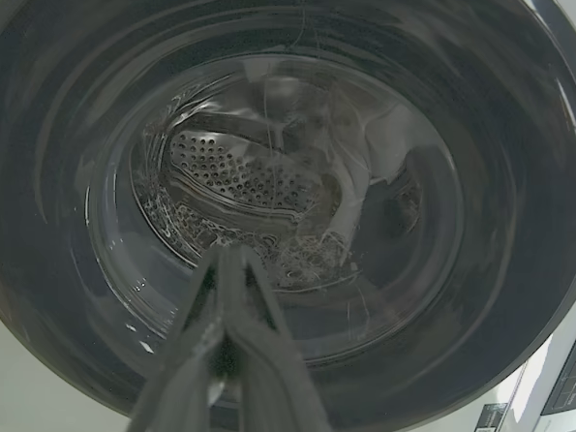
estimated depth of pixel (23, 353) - 46.0 cm
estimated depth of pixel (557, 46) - 27.6 cm
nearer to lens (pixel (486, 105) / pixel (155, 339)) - Pixel (486, 105)
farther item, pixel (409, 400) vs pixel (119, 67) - Pixel (409, 400)
